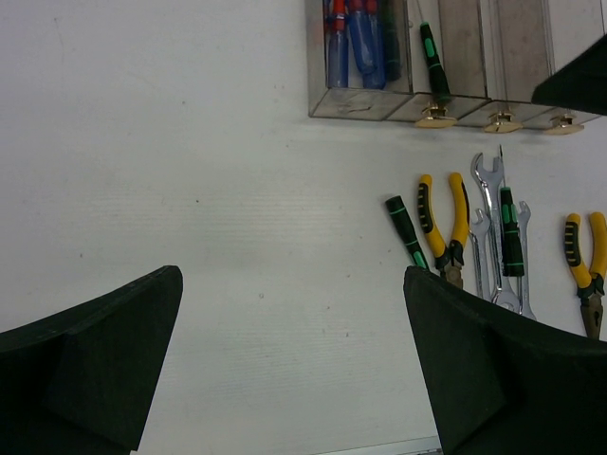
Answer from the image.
Estimate the distance from the camera to the bins at <360, 102>.
Answer:
324 millimeters.
Who's farther from the camera here, the spot at <558, 431> or the loose tools at <482, 241>?
Answer:
The loose tools at <482, 241>.
Does the spot at <492, 437> or the spot at <88, 182> sit farther from the camera?
Answer:
The spot at <88, 182>.
Where along the depth axis is the spot at <208, 86>, counting from the camera?
Answer:
332 millimeters.
The loose tools at <482, 241> from the bins at <360, 102>, distance?
Answer:
197 millimeters.
What's the depth to the spot at <276, 423>?
Answer:
322 millimeters.
